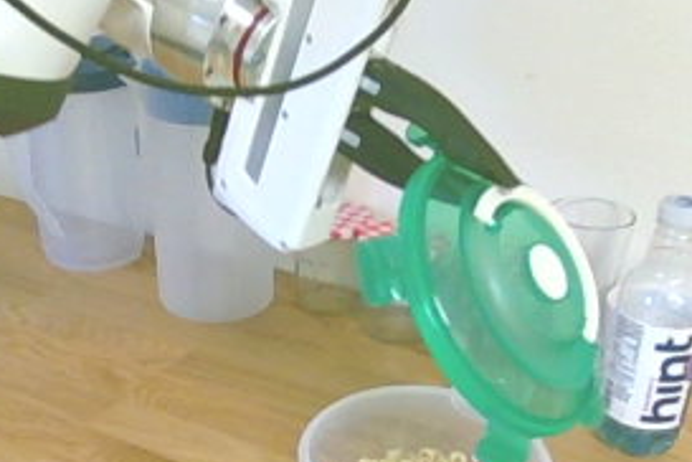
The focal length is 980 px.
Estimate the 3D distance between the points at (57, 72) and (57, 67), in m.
0.003
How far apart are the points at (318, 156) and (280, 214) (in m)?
0.045
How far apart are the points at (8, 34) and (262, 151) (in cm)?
15.3
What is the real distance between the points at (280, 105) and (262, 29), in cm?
4.2
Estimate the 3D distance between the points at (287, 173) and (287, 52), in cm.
6.7
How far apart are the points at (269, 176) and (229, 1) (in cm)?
9.8
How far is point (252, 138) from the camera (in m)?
0.574
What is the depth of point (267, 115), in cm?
56.2
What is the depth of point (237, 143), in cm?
57.9
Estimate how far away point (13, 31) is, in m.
0.504
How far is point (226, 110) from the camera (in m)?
0.594
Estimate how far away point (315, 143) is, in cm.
54.3
